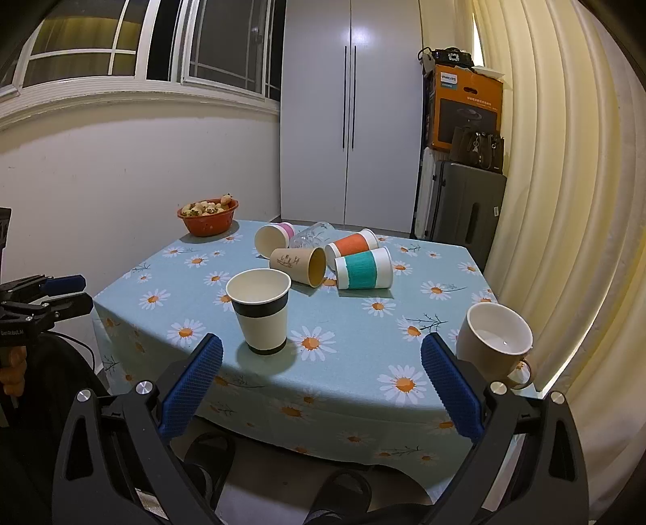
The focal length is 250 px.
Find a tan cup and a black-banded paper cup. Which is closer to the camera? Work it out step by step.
Tan cup: at (303, 265), depth: about 40.9 cm
Black-banded paper cup: at (259, 292), depth: about 29.8 cm
Comparison: 29.8 < 40.9
Closer to the camera: black-banded paper cup
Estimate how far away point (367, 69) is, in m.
1.280
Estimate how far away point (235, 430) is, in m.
0.386
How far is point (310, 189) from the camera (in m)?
1.813
